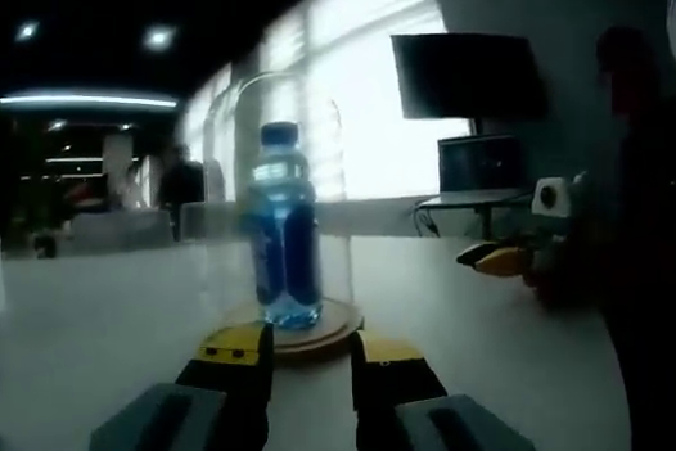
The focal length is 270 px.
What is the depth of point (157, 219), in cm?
97.9
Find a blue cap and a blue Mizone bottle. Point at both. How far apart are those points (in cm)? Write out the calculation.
Blue cap: pixel (276, 132), depth ≈ 26.2 cm
Blue Mizone bottle: pixel (283, 193), depth ≈ 25.0 cm
Difference across the image ≈ 6.3 cm
Depth difference = 26.2 - 25.0 = 1.2 cm
Total distance = sqrt(difference across the image^2 + depth difference^2) = sqrt(6.3^2 + 1.2^2) = 6.4 cm
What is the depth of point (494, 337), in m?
0.208
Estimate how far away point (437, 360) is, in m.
0.195
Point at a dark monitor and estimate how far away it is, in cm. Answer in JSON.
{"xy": [454, 75], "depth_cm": 85.5}
